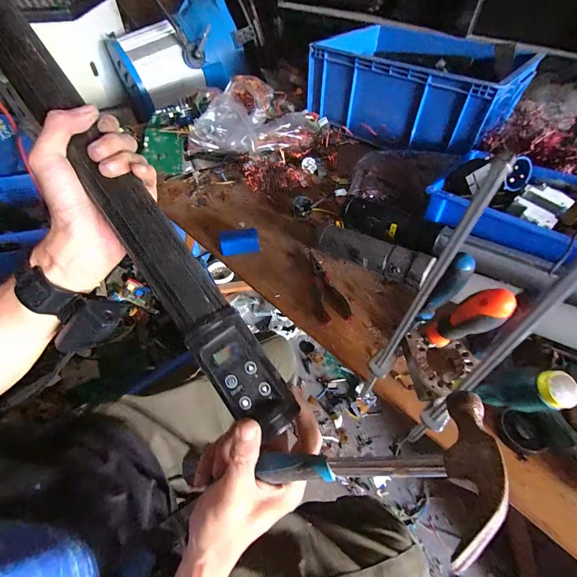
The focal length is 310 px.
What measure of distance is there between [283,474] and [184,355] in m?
0.613

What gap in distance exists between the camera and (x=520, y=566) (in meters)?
0.800

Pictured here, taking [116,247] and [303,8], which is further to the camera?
[303,8]

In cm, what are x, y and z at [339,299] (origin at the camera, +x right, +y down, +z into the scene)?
(8.1, 1.8, 49.5)

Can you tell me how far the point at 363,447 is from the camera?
1025mm

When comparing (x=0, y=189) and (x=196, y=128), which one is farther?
(x=0, y=189)

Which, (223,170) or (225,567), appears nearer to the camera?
(225,567)

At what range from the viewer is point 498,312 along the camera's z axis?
0.842 ft

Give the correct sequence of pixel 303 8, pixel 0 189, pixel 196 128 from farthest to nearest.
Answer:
pixel 0 189, pixel 303 8, pixel 196 128

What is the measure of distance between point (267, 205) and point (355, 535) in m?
0.587

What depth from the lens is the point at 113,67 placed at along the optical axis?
112.0 centimetres

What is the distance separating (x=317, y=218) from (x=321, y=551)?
54.7 cm

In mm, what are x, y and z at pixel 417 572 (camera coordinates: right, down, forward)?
(182, 401, 437)

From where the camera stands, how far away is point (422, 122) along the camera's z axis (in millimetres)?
722

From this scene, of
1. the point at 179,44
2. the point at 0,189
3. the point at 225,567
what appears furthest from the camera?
the point at 0,189

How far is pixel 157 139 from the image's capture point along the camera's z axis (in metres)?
0.748

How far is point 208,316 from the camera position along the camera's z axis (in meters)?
0.242

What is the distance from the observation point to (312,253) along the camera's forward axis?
56.3 cm

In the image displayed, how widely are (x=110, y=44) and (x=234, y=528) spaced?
144.8 cm

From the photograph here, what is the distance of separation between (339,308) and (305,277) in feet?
0.276

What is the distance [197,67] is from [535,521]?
1.457 meters

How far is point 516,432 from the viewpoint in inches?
14.71

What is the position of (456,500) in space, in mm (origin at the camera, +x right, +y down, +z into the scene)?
(490, 619, 905)
